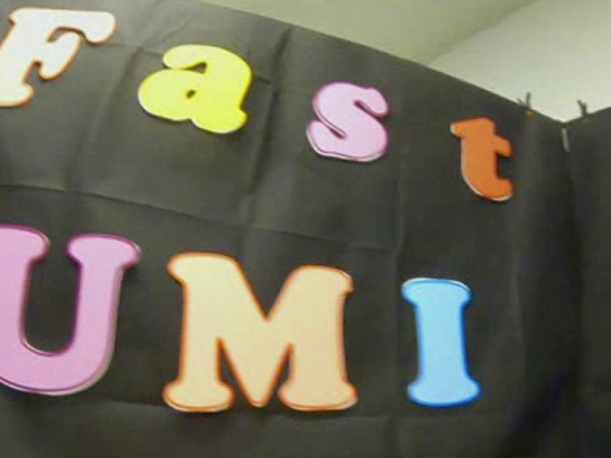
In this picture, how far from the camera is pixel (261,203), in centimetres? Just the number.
89.8
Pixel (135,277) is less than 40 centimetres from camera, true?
nope
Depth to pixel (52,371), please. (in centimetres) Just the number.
63.8
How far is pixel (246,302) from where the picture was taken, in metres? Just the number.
0.800
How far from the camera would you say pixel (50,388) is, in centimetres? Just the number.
62.8
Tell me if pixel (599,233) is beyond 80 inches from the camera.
nope
